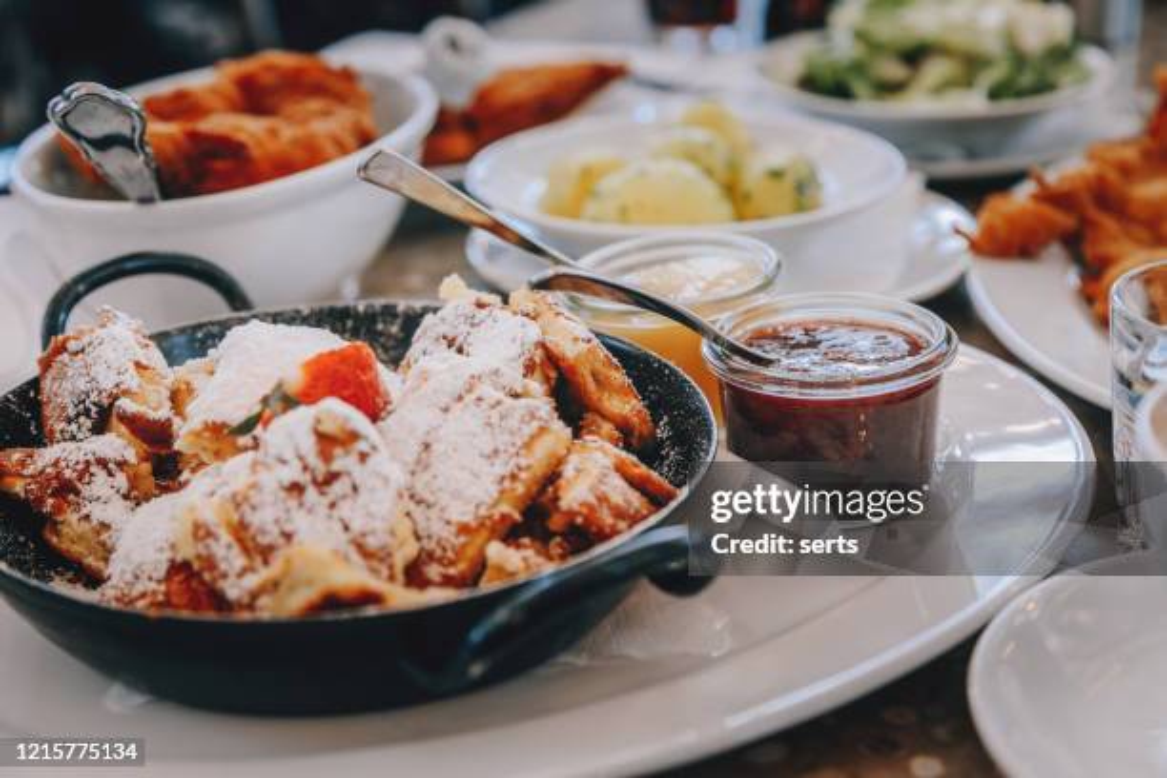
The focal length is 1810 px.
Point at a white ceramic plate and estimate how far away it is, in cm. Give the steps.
Pixel: (912, 285)
Edge pixels: (470, 262), (965, 250)
Size in the image = sqrt((965 - 470)^2 + (262 - 250)^2) = 495 px
Physical size: about 19.9 cm
Depth = focal length * physical size / size in the image = 1810 * 19.9 / 495 = 72.8 cm
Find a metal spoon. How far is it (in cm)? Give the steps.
Pixel: (513, 235)
Edge pixels: (365, 163), (765, 365)
Size in the image = sqrt((765 - 365)^2 + (365 - 163)^2) = 448 px
Physical size: about 14.6 cm
Depth = focal length * physical size / size in the image = 1810 * 14.6 / 448 = 59.0 cm
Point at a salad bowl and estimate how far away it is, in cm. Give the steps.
Pixel: (929, 113)
Edge pixels: (765, 90), (1105, 94)
Size in the image = sqrt((1105 - 765)^2 + (94 - 90)^2) = 340 px
Physical size: about 16.0 cm
Depth = focal length * physical size / size in the image = 1810 * 16.0 / 340 = 85.2 cm
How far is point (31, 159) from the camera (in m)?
0.709
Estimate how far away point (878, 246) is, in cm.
73.5
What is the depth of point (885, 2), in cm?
98.5
